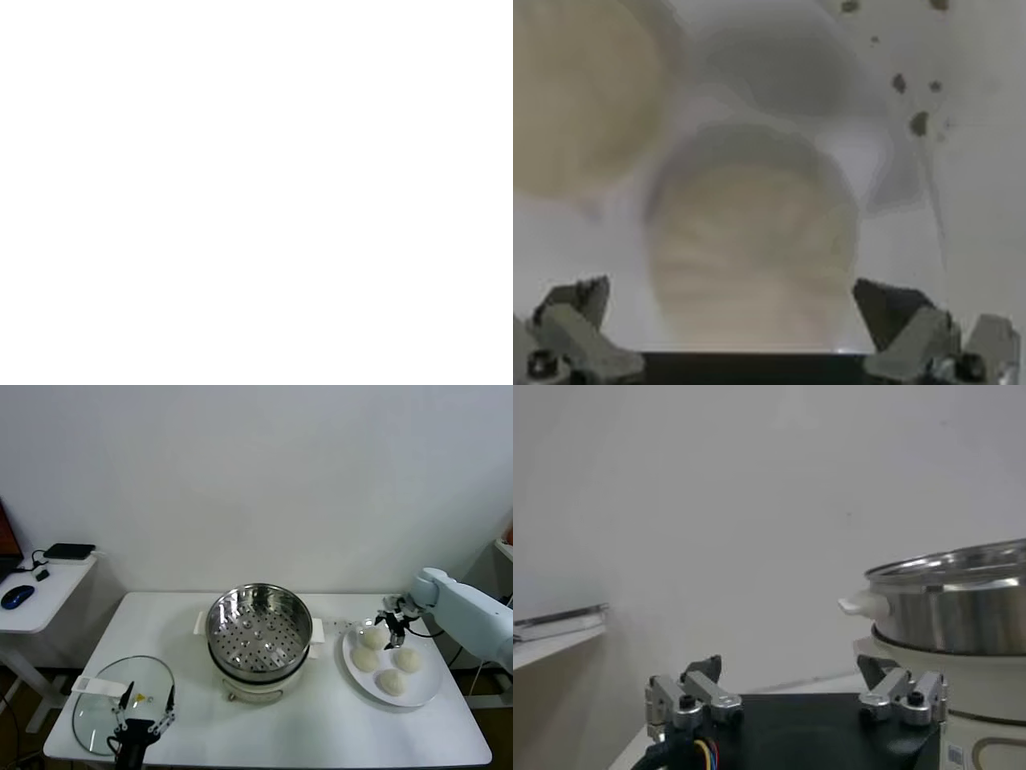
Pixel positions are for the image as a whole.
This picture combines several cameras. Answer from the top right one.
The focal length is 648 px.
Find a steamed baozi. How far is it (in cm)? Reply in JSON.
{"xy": [752, 235], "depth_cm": 27.0}
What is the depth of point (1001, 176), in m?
0.295
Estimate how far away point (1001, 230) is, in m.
0.294
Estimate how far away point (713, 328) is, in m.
0.267
